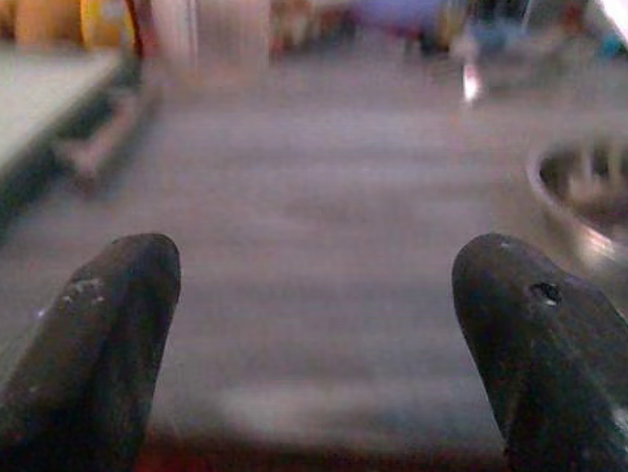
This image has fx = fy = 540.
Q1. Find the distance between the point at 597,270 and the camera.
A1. 222 mm.

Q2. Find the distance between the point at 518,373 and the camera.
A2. 76 mm.

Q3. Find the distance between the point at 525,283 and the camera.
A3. 79 mm.

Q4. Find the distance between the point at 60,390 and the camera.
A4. 57 mm.

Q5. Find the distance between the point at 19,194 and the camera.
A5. 234 mm.

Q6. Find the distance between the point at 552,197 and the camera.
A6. 232 mm.

